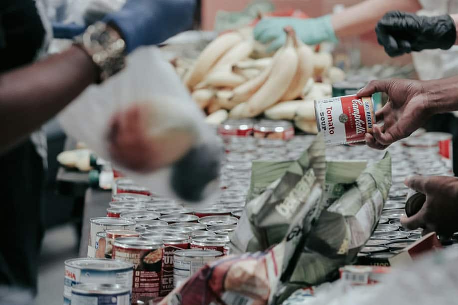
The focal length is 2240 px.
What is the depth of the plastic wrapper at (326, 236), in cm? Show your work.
Edges: (237, 222), (378, 221)
Actual size ≈ 22.3 cm
Size in pixels = √((378 - 237)² + (222 - 221)²) = 141 px
Distance = focal length × actual size / size in pixels = 2240 × 22.3 / 141 = 354.3 cm
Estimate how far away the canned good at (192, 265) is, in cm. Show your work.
Edges: (173, 285), (222, 253)
Actual size ≈ 9.4 cm
Size in pixels = √((222 - 173)² + (285 - 253)²) = 59 px
Distance = focal length × actual size / size in pixels = 2240 × 9.4 / 59 = 356.9 cm
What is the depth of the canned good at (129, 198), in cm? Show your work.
Edges: (112, 197), (151, 199)
Actual size ≈ 6.9 cm
Size in pixels = √((151 - 112)² + (199 - 197)²) = 39 px
Distance = focal length × actual size / size in pixels = 2240 × 6.9 / 39 = 396.3 cm
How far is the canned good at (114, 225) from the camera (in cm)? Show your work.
Edges: (88, 228), (134, 228)
Actual size ≈ 7.6 cm
Size in pixels = 134 - 88 = 46 px
Distance = focal length × actual size / size in pixels = 2240 × 7.6 / 46 = 370.1 cm
